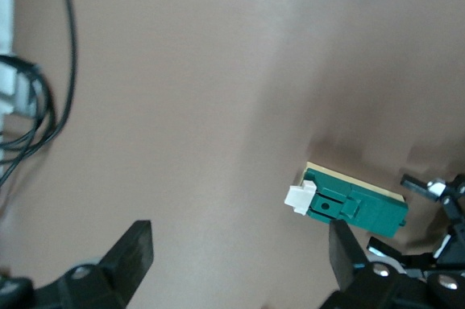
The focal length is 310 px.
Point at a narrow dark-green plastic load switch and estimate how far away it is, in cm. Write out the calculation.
Pixel: (328, 195)
Edges: (299, 186), (405, 223)
Size in pixels = sqrt((405 - 299)^2 + (223 - 186)^2) = 112 px
True size ≈ 12.8 cm
Depth = focal length * true size / size in pixels = 310 * 12.8 / 112 = 35.4 cm
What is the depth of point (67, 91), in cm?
39.5
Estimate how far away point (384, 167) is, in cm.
36.2
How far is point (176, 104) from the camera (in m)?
0.379
